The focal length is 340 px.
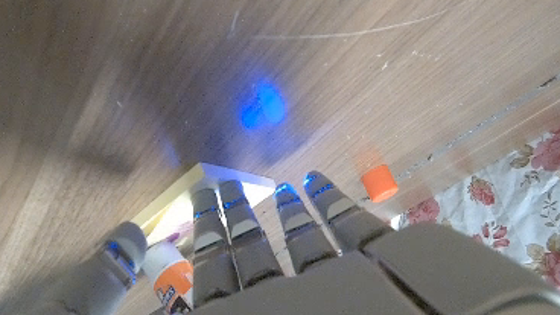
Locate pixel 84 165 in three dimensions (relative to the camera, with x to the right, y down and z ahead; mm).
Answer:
(-89, 3, 148)

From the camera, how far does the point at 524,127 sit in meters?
0.438

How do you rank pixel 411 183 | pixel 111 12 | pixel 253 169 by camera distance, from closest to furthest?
pixel 111 12, pixel 253 169, pixel 411 183

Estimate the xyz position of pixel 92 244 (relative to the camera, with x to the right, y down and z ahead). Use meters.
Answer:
(-0.127, 0.054, 0.216)

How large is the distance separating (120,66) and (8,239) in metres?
0.128

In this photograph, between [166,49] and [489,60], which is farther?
[489,60]

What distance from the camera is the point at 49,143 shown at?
129mm

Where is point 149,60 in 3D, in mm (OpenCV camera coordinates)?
(-46, -31, 119)

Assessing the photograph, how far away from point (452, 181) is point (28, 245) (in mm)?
564

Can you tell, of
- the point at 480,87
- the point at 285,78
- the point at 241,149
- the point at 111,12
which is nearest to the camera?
the point at 111,12

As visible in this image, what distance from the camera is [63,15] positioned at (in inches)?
3.72

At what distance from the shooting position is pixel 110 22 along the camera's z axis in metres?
0.102

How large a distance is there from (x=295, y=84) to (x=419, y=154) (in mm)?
231

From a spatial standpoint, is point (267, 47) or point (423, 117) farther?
point (423, 117)

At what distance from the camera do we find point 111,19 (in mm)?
101

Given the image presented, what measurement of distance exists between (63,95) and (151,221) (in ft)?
0.353

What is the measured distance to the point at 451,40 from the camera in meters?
0.193

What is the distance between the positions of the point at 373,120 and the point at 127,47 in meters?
0.173

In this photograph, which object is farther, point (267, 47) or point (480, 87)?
point (480, 87)

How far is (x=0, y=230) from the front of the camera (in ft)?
0.528

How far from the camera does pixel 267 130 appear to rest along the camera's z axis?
19.0 cm

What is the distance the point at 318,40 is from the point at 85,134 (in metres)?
0.102

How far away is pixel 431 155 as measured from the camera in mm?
380
